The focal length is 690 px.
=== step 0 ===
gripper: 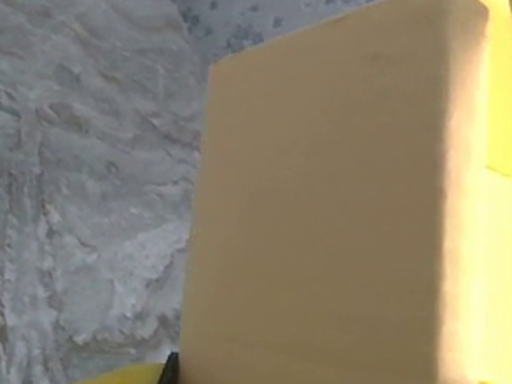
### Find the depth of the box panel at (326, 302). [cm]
6.9 centimeters

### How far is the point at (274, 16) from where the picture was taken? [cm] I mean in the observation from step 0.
79.2 centimeters

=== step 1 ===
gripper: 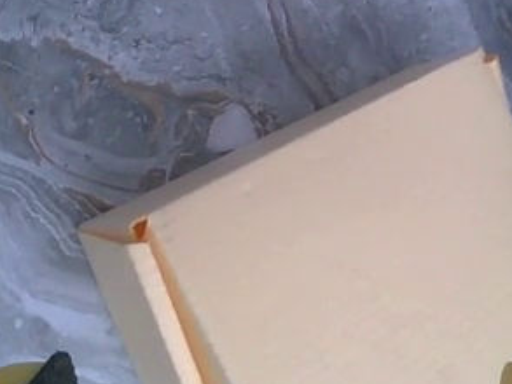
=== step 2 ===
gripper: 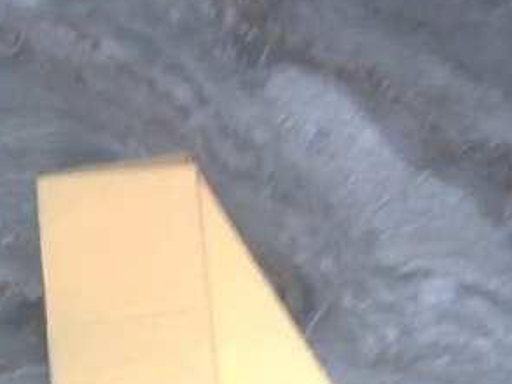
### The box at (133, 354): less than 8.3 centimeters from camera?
no

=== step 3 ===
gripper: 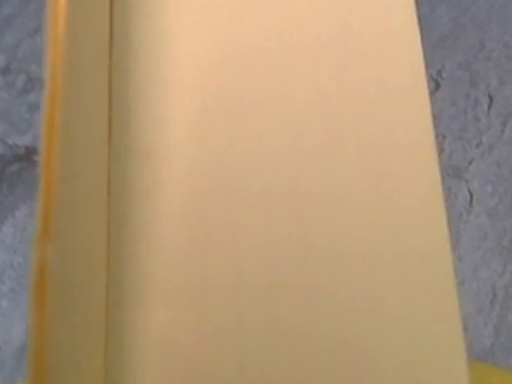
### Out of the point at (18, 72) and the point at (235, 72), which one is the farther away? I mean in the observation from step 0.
the point at (18, 72)

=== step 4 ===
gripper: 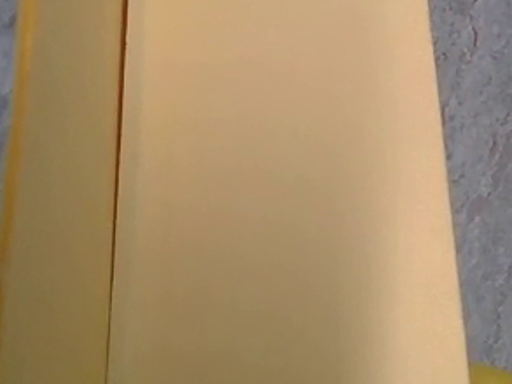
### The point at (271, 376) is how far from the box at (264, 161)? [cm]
2.0 centimeters

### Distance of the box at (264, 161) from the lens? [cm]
6.9 centimeters

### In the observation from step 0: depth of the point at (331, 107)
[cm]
7.2 centimeters

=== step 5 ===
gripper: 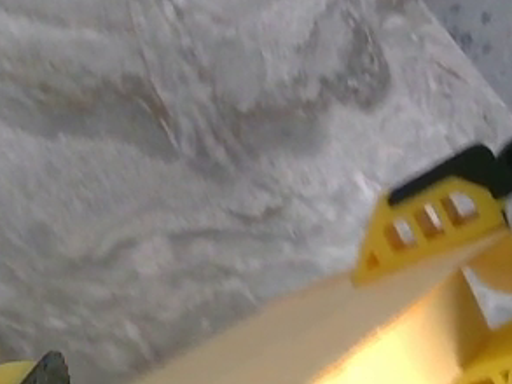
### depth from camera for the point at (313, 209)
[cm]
38.5 centimeters

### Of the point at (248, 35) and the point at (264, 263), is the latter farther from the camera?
no

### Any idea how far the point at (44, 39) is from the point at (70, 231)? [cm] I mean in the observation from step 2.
17.9 centimeters

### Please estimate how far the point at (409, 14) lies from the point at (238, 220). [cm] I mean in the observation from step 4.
3.2 centimeters

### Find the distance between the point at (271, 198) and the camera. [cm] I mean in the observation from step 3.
6.8 centimeters

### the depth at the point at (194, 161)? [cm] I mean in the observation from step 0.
65.0 centimeters

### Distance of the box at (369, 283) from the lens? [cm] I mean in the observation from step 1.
19.6 centimeters

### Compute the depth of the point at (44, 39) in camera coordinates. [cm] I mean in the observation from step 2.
32.3 centimeters

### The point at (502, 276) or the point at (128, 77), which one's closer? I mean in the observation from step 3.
the point at (128, 77)

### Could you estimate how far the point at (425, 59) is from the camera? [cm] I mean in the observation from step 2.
39.2 centimeters

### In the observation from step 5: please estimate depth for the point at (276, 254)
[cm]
35.0 centimeters

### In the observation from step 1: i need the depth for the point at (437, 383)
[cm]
19.9 centimeters

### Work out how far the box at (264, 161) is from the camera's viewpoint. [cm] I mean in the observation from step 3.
6.9 centimeters

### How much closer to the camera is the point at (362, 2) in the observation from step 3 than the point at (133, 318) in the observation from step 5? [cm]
20.3 centimeters

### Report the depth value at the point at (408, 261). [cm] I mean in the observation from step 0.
6.3 centimeters

